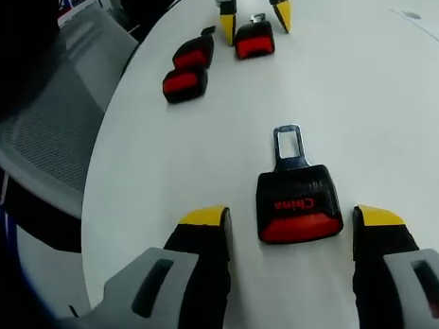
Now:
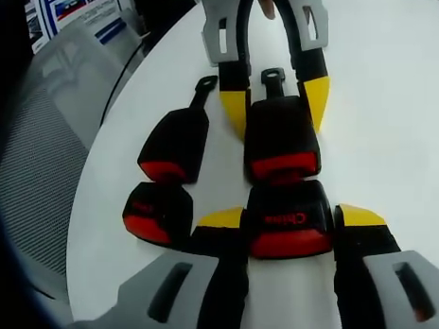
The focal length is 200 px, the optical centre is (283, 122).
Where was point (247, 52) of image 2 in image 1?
[235, 0]
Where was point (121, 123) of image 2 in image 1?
[140, 67]
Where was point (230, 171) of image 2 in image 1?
[226, 60]
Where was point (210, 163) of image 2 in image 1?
[214, 60]
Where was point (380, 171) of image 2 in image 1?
[315, 47]
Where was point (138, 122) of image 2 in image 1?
[156, 61]
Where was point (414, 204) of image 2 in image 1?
[339, 59]
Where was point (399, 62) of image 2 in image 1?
[338, 6]
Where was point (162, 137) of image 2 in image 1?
[184, 46]
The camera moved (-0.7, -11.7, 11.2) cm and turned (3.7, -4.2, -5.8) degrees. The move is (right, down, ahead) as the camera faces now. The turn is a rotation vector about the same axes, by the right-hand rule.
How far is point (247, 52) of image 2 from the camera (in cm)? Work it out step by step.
Same point in image 1: (235, 0)
Lens distortion: too large to triangulate
Estimated depth ≈ 15.5 cm
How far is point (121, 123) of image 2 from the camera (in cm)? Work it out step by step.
Same point in image 1: (140, 67)
Lens distortion: too large to triangulate
Estimated depth ≈ 22.5 cm
